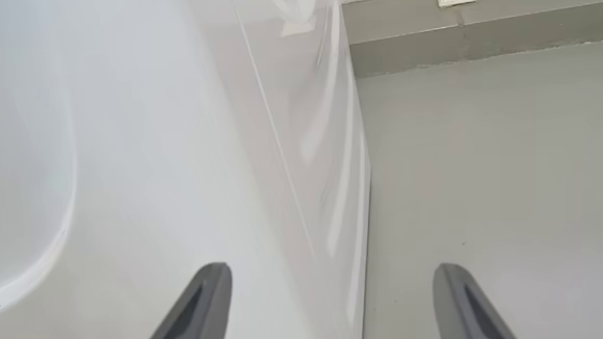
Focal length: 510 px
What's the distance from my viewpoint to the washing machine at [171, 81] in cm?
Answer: 23.3 cm
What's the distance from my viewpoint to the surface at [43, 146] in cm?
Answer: 28.3 cm
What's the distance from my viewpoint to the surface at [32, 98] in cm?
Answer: 26.7 cm
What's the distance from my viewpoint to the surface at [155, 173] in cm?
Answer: 26.3 cm
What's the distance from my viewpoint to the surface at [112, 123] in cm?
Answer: 25.0 cm
